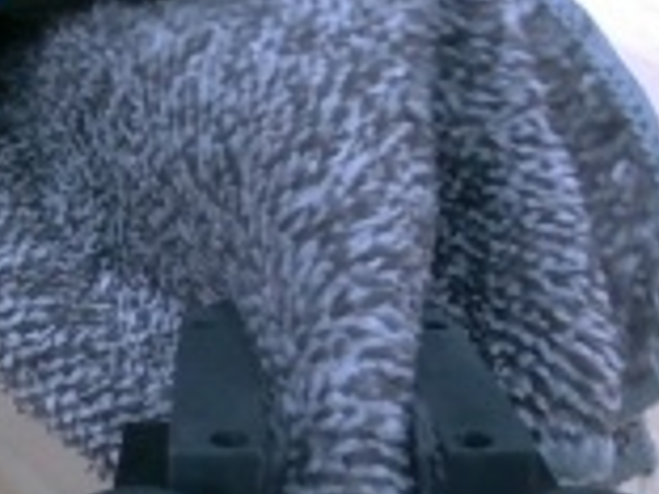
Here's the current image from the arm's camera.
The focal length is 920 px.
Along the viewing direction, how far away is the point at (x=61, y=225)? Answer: 10.5 cm.
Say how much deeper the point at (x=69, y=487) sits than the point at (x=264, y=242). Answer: 6.9 cm.
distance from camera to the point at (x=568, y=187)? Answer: 9.7 cm.
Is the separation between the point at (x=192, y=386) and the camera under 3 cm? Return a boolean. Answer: False
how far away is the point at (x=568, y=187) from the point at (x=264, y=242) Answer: 3.2 cm.
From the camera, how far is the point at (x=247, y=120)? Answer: 9.2 cm.
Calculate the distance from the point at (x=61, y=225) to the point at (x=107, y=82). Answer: 1.8 cm.
